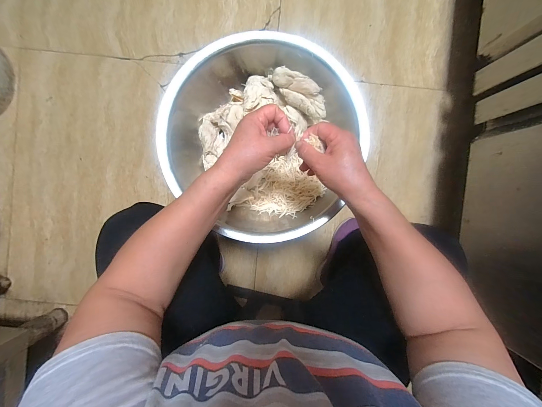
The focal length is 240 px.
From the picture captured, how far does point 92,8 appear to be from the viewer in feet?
2.517

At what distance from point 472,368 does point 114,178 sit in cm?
93.1

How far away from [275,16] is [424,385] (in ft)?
3.161

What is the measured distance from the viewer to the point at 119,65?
0.771m

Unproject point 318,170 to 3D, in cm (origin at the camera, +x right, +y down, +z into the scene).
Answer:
(6.1, -4.2, 30.4)

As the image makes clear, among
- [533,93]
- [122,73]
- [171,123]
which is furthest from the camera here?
[122,73]

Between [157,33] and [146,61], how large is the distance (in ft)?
0.312

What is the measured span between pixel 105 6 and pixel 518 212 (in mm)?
1246

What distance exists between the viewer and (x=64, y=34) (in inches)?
30.48

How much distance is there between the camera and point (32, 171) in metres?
0.785

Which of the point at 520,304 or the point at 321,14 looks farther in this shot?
the point at 321,14

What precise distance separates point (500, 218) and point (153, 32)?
108.3 cm

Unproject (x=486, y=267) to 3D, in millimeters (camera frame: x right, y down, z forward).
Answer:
(493, 146, 549)

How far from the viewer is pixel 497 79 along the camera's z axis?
0.575m

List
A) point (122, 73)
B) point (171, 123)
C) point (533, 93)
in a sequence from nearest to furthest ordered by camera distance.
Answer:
point (171, 123)
point (533, 93)
point (122, 73)

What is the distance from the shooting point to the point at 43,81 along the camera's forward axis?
0.779 m

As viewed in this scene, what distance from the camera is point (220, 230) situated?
435mm

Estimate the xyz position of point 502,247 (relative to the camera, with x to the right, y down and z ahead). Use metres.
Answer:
(0.492, 0.093, 0.511)

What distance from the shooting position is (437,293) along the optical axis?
28.5 cm

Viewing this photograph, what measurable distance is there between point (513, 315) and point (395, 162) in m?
0.479

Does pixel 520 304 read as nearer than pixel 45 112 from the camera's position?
Yes

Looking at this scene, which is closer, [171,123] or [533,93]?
[171,123]

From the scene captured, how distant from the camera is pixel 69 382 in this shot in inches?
7.35
